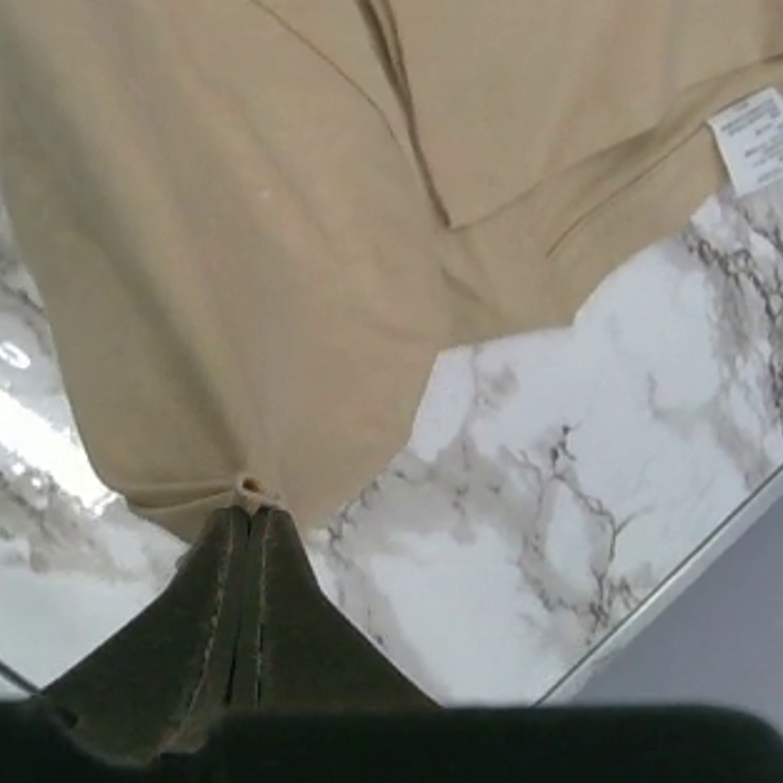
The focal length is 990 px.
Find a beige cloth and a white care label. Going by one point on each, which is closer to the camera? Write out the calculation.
Beige cloth: at (351, 71), depth: about 29.4 cm
White care label: at (756, 131), depth: about 34.3 cm
Depths: 29.4 < 34.3
Closer to the camera: beige cloth
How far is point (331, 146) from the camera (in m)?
0.29
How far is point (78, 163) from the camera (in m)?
0.26
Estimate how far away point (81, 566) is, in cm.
33.4
